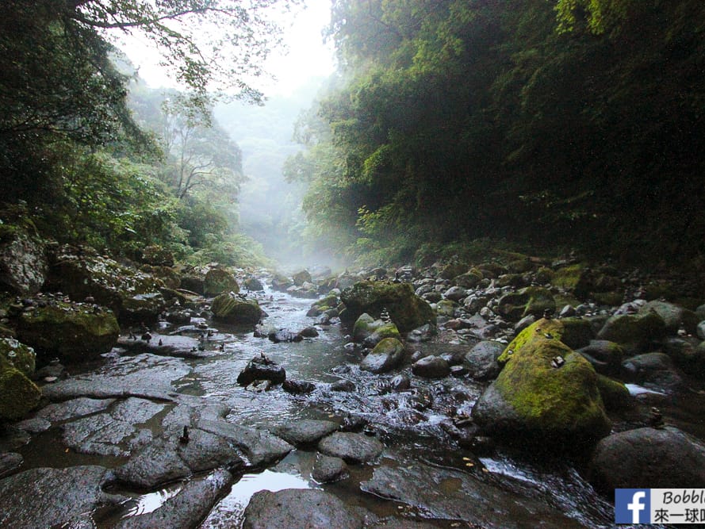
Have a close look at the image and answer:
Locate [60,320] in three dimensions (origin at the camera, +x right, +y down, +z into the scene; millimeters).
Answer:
(-3422, 651, 3550)

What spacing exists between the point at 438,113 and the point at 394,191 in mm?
3710

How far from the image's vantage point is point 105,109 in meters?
5.48

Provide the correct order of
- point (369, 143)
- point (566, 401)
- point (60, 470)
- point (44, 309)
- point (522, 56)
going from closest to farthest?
point (60, 470)
point (566, 401)
point (44, 309)
point (522, 56)
point (369, 143)

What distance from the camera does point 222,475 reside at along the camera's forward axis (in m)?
1.87

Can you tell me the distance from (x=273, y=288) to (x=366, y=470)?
38.9 feet

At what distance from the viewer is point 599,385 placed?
2.90m

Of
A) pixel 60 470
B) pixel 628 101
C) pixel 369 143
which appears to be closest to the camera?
pixel 60 470

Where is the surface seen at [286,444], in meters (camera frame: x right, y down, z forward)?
(-0.49, 1.33, 2.29)

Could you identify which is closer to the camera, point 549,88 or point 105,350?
point 105,350

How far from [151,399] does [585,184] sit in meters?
9.44

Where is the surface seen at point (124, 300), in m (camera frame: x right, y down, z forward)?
(-3.85, 0.60, 5.13)

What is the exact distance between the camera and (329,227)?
18580 mm

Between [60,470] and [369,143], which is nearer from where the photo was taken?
[60,470]

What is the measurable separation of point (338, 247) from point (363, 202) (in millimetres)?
8100

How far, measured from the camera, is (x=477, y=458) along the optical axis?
224cm

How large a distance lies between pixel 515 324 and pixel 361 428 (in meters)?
3.78

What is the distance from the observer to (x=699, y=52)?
5.27 m

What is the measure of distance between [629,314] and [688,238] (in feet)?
8.64

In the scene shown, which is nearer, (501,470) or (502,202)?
(501,470)

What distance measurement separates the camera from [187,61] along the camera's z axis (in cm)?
847

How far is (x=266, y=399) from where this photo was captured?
312 cm

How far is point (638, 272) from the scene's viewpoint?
19.0 feet
